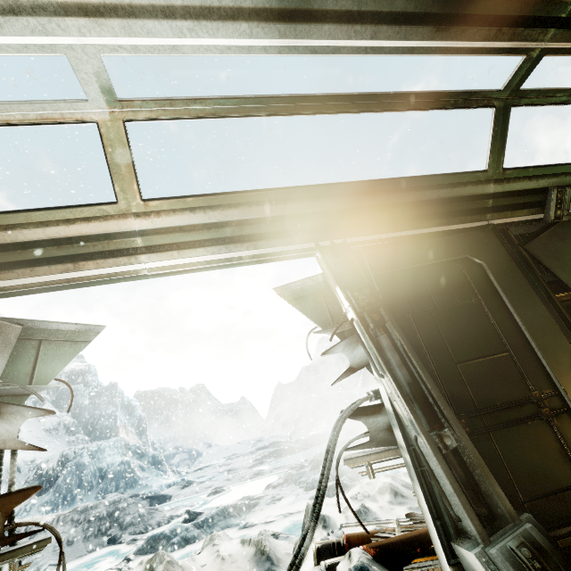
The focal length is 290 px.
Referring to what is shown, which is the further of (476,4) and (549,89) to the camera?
(549,89)

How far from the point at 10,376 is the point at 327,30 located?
3.93 metres

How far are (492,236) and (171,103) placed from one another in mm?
3295

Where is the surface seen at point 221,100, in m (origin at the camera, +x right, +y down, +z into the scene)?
(-0.51, -1.47, 2.27)

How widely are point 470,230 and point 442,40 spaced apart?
1.74 metres

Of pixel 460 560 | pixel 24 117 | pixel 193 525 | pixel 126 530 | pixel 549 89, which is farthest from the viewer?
pixel 126 530

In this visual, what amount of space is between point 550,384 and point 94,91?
4199 millimetres

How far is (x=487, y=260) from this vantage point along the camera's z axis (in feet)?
9.46

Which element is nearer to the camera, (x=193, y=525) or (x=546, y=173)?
(x=546, y=173)

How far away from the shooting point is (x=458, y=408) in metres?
2.28

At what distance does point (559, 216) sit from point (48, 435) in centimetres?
4562

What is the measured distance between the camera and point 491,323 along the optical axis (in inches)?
103

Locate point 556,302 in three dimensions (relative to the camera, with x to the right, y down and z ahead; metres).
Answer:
(2.67, 0.16, 2.82)

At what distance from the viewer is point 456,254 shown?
9.56 ft

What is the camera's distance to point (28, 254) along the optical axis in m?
2.31

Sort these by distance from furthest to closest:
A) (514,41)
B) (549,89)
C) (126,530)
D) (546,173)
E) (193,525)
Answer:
(126,530), (193,525), (546,173), (549,89), (514,41)

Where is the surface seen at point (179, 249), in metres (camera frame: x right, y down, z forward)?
(-0.94, -0.32, 2.55)

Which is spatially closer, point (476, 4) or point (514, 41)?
point (476, 4)

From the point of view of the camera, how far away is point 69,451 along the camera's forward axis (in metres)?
24.3

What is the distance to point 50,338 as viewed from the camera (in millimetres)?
2975

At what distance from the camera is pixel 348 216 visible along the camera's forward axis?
2.81 metres

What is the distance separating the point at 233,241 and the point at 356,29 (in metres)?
1.83

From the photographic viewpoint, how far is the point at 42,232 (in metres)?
2.29
